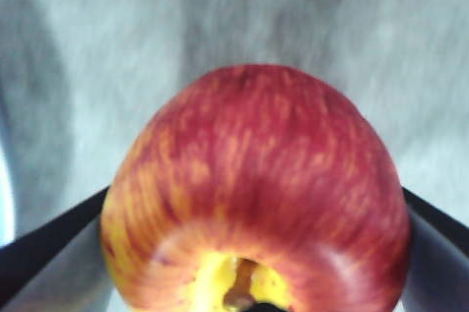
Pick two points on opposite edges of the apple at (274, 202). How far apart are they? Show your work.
Real size ~ 6.4 cm
Edges: (104, 202), (405, 202)
Size in pixels = 405 - 104 = 301 px
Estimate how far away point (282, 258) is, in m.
0.082
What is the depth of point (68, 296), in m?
0.091
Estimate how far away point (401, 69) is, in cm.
13.9
